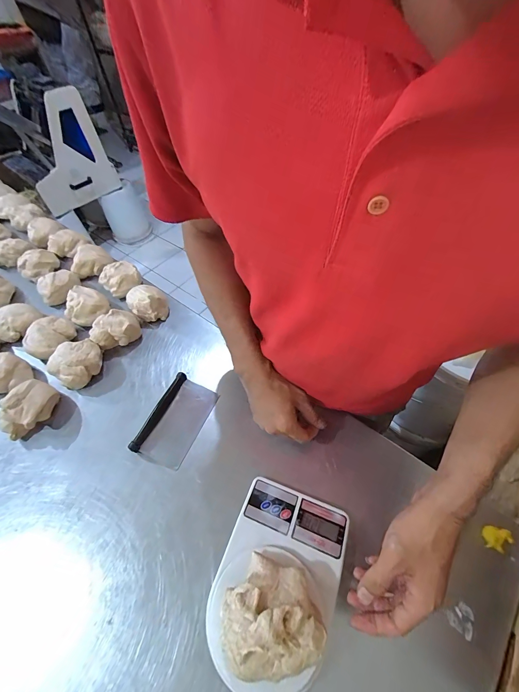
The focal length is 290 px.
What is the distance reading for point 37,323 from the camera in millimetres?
615

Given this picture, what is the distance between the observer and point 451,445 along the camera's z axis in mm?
336

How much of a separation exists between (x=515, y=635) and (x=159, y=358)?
2.194 ft

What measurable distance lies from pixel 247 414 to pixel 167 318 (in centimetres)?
30.4

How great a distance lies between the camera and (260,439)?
0.52 meters

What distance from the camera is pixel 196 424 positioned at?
529 mm

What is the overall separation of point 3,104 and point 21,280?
194.1 cm

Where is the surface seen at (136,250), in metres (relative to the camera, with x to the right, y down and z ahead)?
(-0.853, -0.666, 2.008)

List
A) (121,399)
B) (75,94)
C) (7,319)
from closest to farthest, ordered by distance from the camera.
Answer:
1. (121,399)
2. (7,319)
3. (75,94)

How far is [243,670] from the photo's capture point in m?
0.30

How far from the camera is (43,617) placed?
390mm

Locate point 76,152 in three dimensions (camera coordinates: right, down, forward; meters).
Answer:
(-0.992, -1.048, 1.560)

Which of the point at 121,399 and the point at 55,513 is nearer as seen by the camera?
the point at 55,513

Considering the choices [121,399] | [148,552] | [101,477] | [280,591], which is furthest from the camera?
[121,399]

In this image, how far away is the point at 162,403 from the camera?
535 mm

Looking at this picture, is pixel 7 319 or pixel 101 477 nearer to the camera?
pixel 101 477

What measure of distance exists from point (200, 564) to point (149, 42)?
0.55 meters

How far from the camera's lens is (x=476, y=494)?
0.953 feet

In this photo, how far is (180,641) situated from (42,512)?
27.7cm

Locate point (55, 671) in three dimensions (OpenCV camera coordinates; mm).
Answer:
(-252, 404, 358)

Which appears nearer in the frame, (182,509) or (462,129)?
(462,129)

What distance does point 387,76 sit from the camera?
0.13 metres

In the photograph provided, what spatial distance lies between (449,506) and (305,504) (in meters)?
0.20
